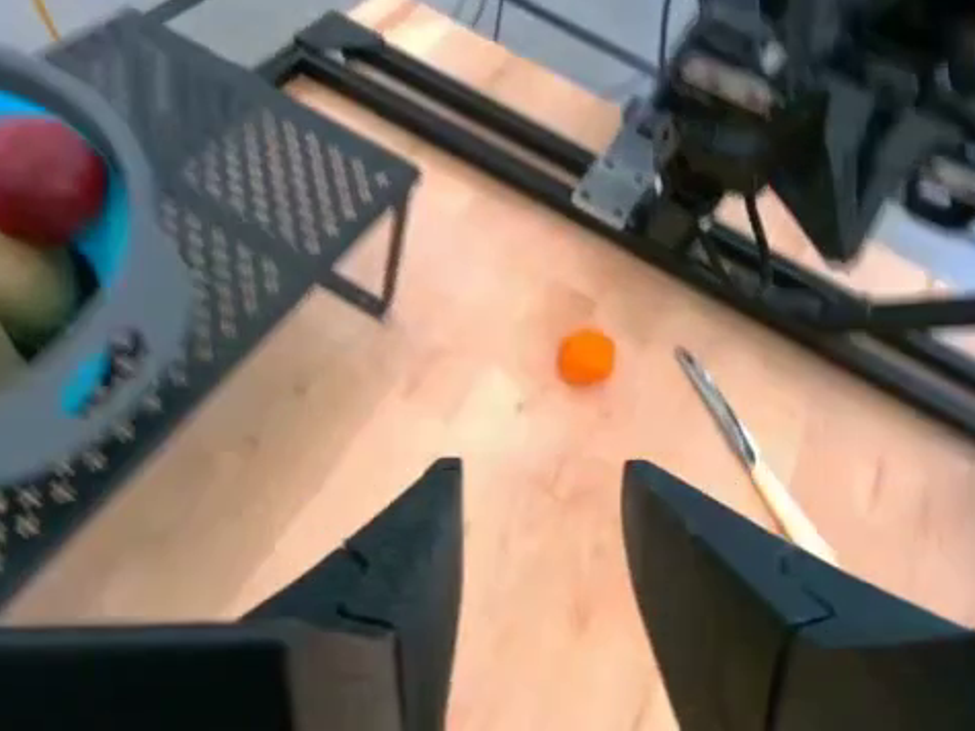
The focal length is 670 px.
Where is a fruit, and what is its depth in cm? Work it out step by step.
Location: (31, 167)
Edges: (34, 118), (34, 243)
Apparent size = 243 − 118 = 125 px
True size ≈ 4.5 cm
Distance = focal length × true size ÷ apparent size = 670 × 4.5 ÷ 125 = 24.1 cm
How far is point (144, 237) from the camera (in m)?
0.227
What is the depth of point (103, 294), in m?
0.210
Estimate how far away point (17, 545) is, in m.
0.244
